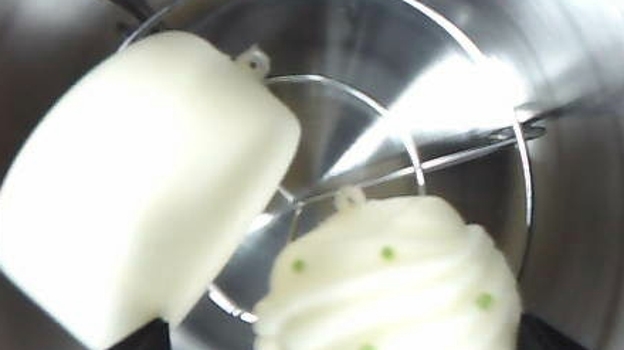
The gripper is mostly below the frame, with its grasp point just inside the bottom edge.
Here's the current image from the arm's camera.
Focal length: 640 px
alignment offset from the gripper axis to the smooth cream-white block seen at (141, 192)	left: 3.7 cm; up: 3.0 cm
